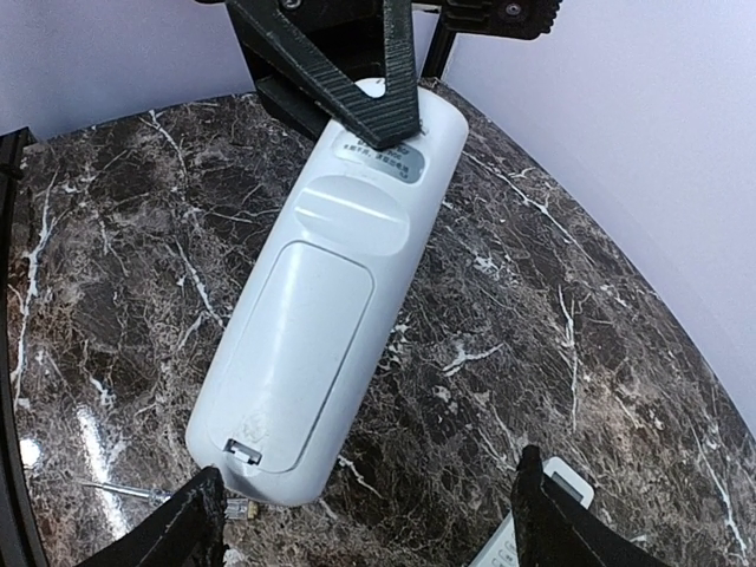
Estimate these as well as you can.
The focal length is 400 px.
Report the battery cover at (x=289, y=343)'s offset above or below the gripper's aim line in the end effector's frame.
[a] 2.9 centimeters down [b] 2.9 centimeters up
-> b
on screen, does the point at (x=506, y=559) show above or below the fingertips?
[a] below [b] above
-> a
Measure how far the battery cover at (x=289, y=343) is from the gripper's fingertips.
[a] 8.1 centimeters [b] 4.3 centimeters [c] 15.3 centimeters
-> b
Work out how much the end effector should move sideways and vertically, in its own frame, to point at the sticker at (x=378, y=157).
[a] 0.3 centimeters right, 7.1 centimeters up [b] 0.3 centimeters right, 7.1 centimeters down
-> a
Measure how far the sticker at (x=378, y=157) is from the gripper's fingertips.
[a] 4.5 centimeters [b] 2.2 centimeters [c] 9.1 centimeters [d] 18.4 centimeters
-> c
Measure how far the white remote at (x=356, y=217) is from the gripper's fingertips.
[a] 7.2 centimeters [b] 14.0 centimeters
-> a
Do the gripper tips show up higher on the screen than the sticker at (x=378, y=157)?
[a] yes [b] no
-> b
